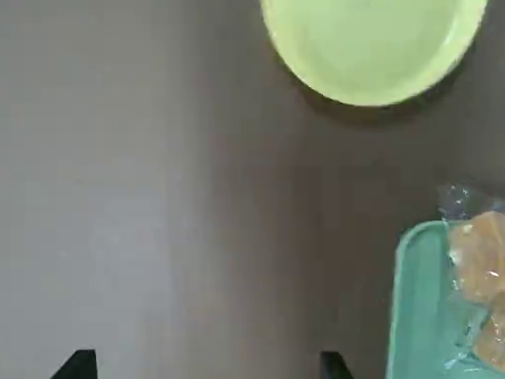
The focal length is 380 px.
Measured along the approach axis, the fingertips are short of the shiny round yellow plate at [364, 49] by 0.201 metres.
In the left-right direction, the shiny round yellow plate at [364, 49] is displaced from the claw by 0.122 metres right.
